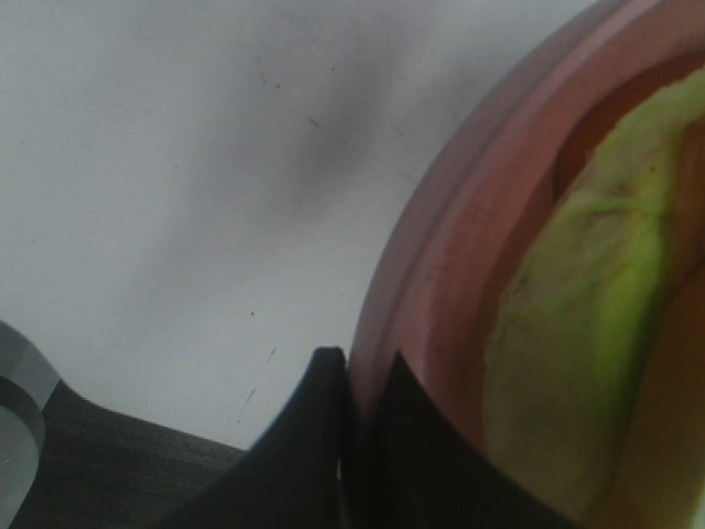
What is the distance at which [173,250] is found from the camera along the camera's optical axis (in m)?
0.249

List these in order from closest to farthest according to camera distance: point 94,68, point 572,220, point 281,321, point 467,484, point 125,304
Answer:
1. point 467,484
2. point 572,220
3. point 94,68
4. point 125,304
5. point 281,321

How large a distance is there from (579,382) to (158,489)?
3.971 feet

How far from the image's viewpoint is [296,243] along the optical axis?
26.9cm

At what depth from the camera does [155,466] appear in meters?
1.129

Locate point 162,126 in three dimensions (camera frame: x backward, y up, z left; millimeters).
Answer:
(-234, 50, 81)

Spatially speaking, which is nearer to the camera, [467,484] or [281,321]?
[467,484]

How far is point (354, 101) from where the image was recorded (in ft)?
0.856

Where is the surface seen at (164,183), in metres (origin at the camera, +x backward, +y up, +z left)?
(-0.240, 0.026, 0.082)

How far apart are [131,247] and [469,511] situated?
214mm

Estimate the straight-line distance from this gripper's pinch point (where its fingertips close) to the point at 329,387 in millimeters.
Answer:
26

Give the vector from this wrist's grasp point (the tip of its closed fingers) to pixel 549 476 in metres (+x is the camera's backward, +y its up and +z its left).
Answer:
(-0.018, -0.027, -0.049)

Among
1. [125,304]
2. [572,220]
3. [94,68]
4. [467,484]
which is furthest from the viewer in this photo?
[125,304]

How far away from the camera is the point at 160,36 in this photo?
0.739 ft

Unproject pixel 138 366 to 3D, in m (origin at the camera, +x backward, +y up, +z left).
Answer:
(-0.258, -0.057, 0.100)

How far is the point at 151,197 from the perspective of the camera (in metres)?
0.240

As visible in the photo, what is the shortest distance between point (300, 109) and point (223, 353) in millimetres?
123

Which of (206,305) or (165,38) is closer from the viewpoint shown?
(165,38)

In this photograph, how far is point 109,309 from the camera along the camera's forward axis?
0.247 m

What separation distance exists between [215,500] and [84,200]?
19.8 cm

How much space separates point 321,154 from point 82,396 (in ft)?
0.513

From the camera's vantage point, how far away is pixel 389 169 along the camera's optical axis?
0.276 m

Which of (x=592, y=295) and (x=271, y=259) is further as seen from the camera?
(x=271, y=259)

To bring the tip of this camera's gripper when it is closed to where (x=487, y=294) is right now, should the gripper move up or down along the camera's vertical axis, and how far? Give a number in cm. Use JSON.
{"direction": "up", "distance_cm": 1.9}

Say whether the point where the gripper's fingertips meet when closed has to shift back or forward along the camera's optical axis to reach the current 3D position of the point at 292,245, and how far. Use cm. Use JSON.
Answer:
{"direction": "forward", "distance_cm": 14.8}

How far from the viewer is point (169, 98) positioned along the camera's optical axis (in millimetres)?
232

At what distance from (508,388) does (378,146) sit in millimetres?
164
